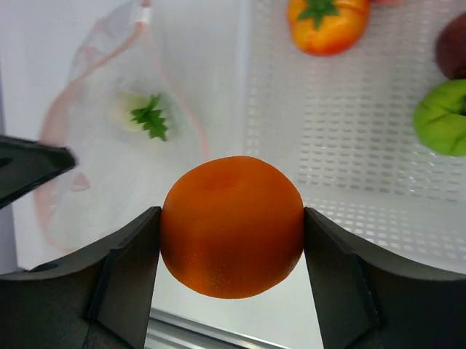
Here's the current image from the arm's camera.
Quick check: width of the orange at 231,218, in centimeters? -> Around 6.4 cm
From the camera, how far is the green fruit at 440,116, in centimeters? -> Around 24.0 cm
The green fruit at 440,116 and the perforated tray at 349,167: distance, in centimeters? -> Around 11.2 cm
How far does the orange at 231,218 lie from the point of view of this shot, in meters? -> Around 0.116 m
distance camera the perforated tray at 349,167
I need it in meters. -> Around 0.336 m
